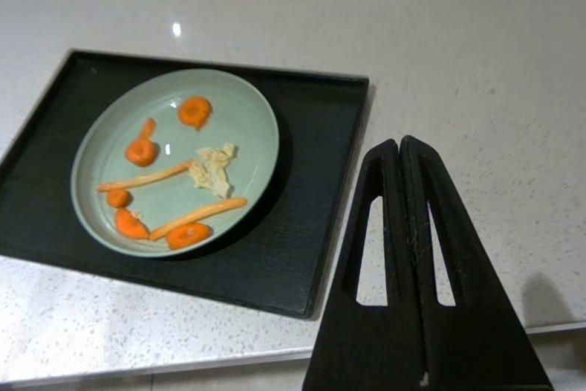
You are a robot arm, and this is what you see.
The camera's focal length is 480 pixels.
**Question:** Assess: is the pale mint-green plate at (243, 124) too wide for a finger spread of 10 cm? Answer in JSON.
**Answer:** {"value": true}

**Question:** Hey, in this wrist-cam shot, is the pale mint-green plate at (243, 124) down or up from the tray at (256, 270)? Answer in JSON.
**Answer:** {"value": "up"}

